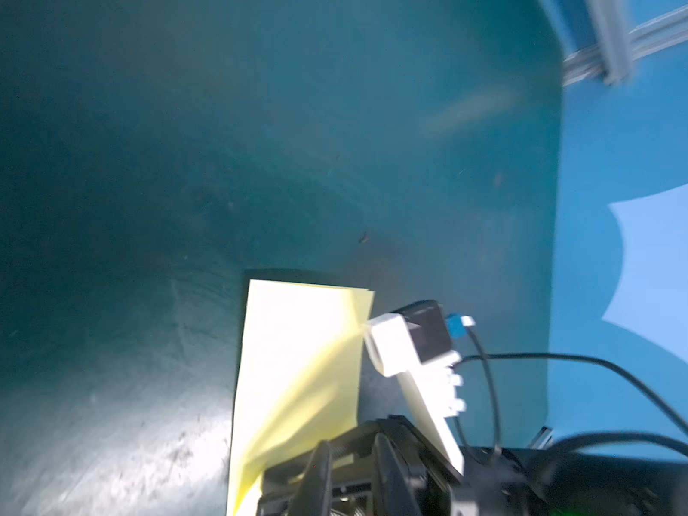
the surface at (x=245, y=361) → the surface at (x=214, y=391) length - 0.02m
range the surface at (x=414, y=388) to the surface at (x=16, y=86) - 0.21m
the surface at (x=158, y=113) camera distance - 0.15m
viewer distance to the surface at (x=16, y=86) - 0.12m
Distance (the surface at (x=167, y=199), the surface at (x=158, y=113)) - 0.04m
